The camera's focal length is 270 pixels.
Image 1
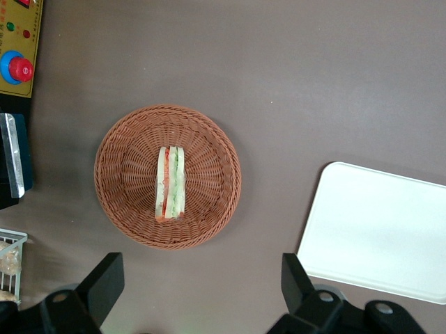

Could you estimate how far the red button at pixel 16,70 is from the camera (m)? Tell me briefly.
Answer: That's 0.485 metres.
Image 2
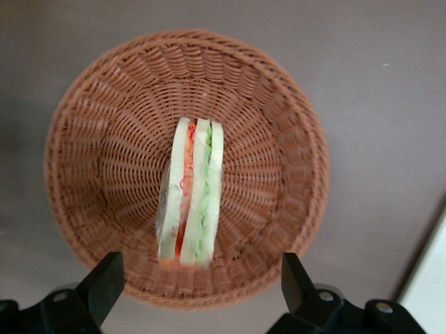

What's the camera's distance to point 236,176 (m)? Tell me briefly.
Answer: Roughly 0.318 metres from the viewpoint.
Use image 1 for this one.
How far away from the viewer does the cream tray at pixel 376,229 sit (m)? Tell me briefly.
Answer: About 0.590 metres from the camera.
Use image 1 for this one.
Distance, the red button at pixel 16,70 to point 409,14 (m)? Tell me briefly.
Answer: Straight line: 0.738 metres.
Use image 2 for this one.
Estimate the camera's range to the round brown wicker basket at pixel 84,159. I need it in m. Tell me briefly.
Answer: Its depth is about 0.305 metres.
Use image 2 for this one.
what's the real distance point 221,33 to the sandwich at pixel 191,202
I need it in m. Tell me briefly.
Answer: Around 0.197 metres.
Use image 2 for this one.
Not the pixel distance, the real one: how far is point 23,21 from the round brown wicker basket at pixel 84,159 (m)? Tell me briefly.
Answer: approx 0.171 metres
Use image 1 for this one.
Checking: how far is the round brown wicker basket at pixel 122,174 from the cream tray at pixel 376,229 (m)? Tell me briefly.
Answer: Approximately 0.566 metres.
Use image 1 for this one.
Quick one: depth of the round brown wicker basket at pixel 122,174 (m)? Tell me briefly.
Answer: 0.581 metres, roughly.
